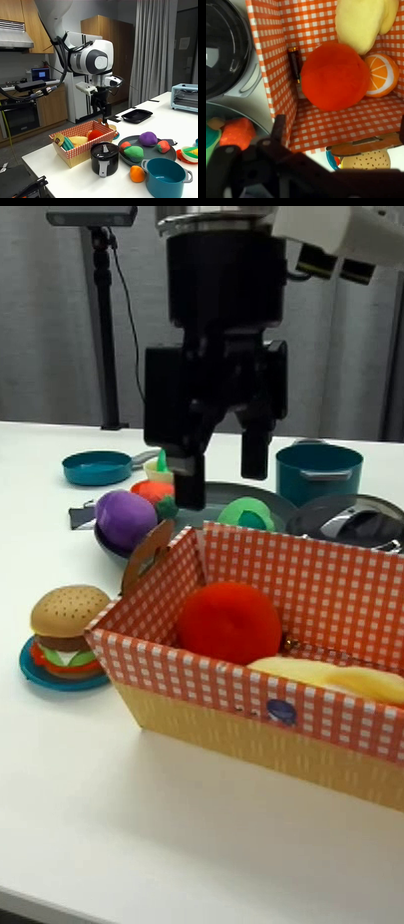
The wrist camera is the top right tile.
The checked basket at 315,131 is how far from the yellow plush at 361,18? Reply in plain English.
~13.9 centimetres
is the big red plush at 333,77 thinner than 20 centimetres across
Yep
